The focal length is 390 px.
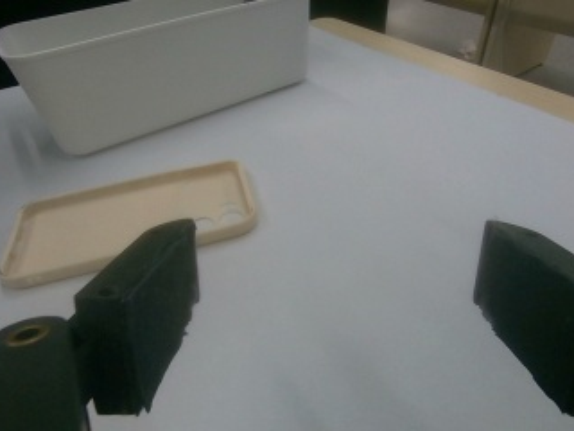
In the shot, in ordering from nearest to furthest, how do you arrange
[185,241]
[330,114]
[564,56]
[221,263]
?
[185,241] → [221,263] → [330,114] → [564,56]

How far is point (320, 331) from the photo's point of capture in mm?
215

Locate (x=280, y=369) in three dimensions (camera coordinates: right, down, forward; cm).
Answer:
(-0.3, 7.9, 20.1)

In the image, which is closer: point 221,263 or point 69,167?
point 221,263

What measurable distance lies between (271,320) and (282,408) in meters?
0.049

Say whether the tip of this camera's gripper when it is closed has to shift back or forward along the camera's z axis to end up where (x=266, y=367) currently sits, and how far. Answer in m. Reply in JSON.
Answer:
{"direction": "forward", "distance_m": 0.090}

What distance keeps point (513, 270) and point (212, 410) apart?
0.522ft

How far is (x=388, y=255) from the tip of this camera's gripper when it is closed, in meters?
0.148

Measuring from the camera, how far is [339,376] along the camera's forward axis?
196 mm

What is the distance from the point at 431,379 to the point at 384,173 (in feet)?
0.547

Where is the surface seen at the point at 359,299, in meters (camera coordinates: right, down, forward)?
(0.043, 0.049, 0.227)

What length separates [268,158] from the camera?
336mm

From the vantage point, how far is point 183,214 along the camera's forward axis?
0.292m

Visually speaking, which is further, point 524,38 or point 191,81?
point 524,38

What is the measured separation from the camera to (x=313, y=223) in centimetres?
27.6

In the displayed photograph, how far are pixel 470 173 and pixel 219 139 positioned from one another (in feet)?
0.720

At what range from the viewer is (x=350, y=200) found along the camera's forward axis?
0.291 metres

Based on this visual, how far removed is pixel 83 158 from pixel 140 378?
1.103 ft

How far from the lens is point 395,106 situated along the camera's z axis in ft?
1.266

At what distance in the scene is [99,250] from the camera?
27.1 cm

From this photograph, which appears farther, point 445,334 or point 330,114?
point 330,114

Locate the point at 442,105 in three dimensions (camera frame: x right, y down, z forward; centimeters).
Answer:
(15.6, -11.1, 38.4)

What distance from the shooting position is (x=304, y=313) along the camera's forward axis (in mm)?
223

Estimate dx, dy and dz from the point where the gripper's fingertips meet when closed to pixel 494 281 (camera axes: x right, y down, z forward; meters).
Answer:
(0.035, 0.009, -0.023)

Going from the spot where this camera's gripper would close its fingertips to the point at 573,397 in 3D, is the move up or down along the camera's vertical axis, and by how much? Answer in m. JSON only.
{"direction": "down", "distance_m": 0.026}

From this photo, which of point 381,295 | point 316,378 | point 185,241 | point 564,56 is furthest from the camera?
point 564,56

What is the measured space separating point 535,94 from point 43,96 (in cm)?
49.0
